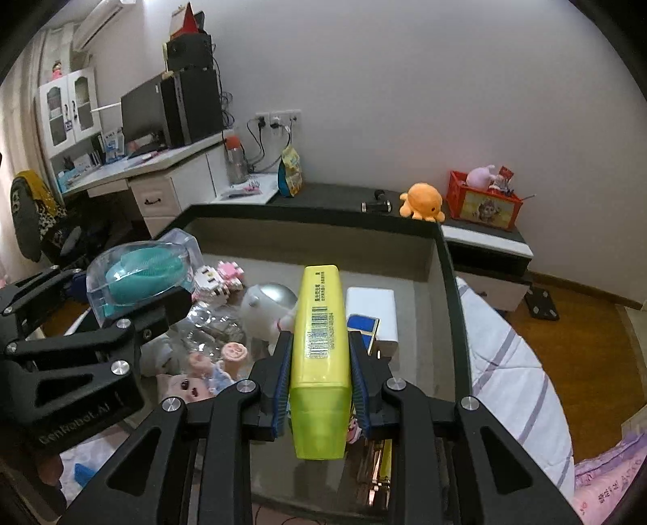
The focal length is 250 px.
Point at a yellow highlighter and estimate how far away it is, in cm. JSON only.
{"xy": [320, 378], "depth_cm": 9.2}
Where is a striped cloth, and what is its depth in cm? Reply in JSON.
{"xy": [510, 381], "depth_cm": 14.1}
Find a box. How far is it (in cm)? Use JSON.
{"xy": [490, 208], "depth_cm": 84.2}
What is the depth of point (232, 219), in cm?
25.9
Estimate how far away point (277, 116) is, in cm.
102.1
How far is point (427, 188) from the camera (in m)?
0.850
